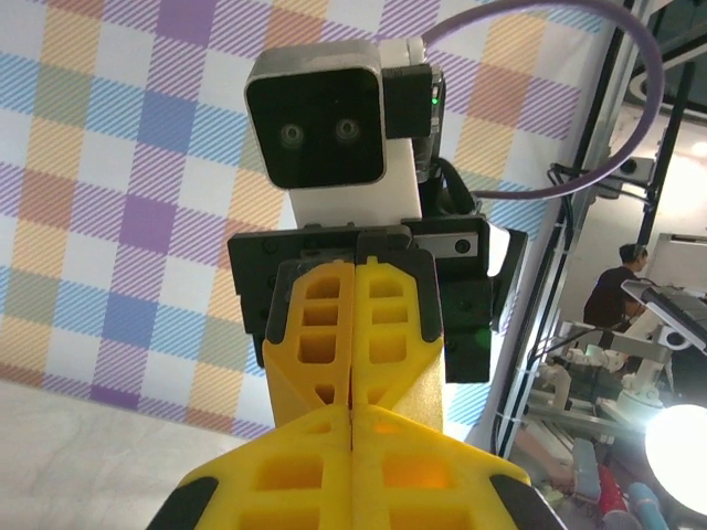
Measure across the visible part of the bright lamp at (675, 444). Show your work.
Physical span ≈ 11.7 cm
Endpoints: (675, 405), (675, 499)
Span in pixels = 499 − 405 = 94 px
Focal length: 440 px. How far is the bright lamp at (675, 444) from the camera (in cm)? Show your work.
Depth = focal length × physical span ÷ span in pixels = 440 × 11.7 ÷ 94 = 54.8 cm
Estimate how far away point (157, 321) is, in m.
0.770
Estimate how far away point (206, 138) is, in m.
0.727
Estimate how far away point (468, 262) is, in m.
0.173
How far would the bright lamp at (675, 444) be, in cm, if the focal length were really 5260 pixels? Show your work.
Depth = focal length × physical span ÷ span in pixels = 5260 × 11.7 ÷ 94 = 654.7 cm
